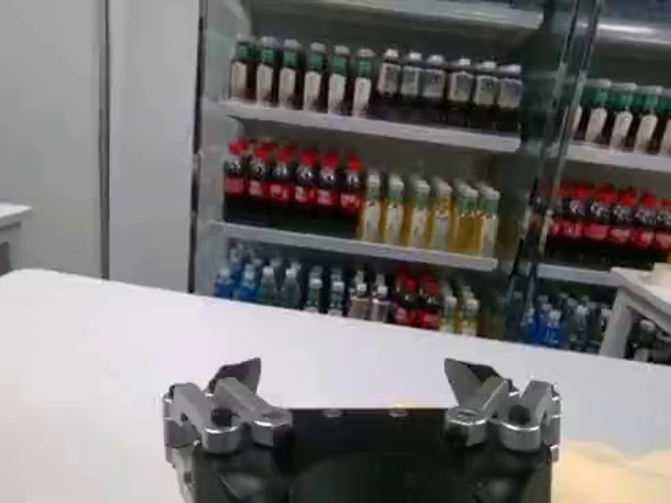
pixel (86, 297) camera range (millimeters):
610
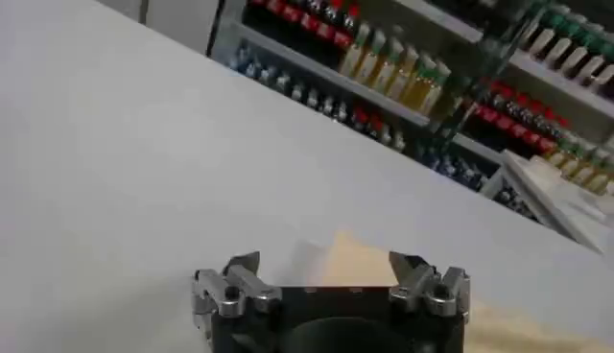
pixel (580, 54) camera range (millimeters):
1184
